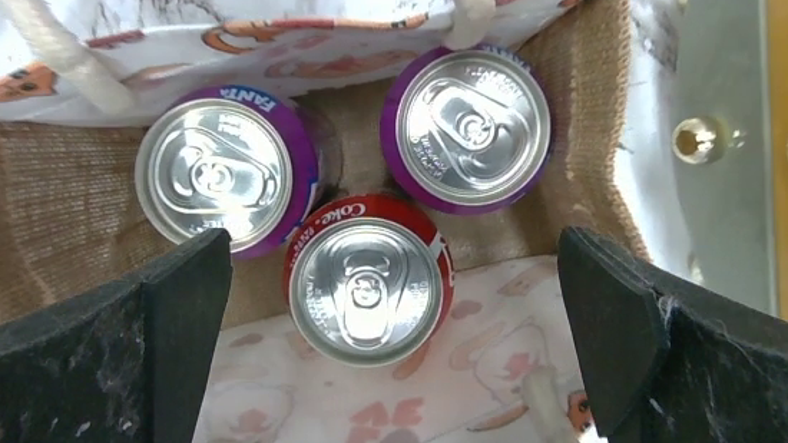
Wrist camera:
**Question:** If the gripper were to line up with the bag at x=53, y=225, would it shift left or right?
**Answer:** The bag at x=53, y=225? left.

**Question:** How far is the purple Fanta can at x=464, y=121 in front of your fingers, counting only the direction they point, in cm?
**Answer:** Roughly 5.6cm.

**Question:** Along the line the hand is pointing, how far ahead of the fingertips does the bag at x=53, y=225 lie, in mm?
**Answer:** The bag at x=53, y=225 is 37mm ahead.

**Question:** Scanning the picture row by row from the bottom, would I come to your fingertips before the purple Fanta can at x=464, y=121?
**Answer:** Yes.

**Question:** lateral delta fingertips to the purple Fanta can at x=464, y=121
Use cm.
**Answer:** 2.3cm to the right, more or less.

